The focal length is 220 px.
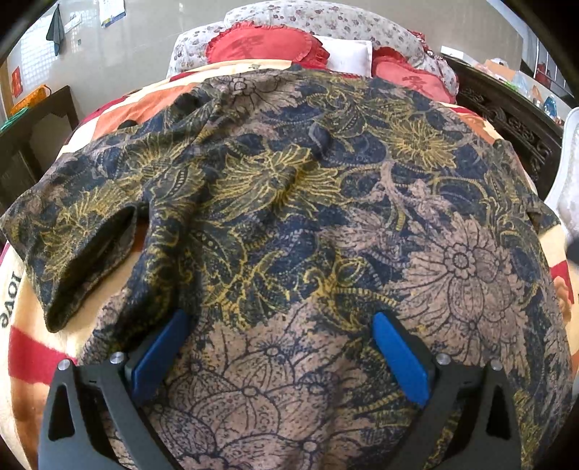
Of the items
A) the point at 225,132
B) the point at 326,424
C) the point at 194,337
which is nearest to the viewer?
the point at 326,424

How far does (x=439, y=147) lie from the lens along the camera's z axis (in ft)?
0.57

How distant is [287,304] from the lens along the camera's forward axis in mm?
98

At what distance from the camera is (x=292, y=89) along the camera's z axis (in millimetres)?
200

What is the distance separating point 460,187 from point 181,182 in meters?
0.23

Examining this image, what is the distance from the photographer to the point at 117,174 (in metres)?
0.14

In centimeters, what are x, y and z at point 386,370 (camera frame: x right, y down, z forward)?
(4.8, 5.7, 8.1)

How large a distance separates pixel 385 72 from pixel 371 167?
0.78 meters

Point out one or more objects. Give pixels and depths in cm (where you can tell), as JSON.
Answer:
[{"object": "floral shirt", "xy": [308, 217], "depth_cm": 13.0}, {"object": "sleeve", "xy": [72, 253]}]

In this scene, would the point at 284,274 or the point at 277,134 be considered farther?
the point at 277,134

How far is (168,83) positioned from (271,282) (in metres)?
0.36

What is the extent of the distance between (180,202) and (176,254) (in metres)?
0.03

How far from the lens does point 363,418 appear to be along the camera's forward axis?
68 mm

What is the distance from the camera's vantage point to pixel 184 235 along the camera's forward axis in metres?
0.11

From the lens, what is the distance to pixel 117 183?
12.9 centimetres

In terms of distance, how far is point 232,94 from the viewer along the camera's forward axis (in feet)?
0.58

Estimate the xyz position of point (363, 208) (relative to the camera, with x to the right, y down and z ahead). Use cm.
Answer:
(5.5, -2.5, 13.8)

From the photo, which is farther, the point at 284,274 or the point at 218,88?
the point at 218,88
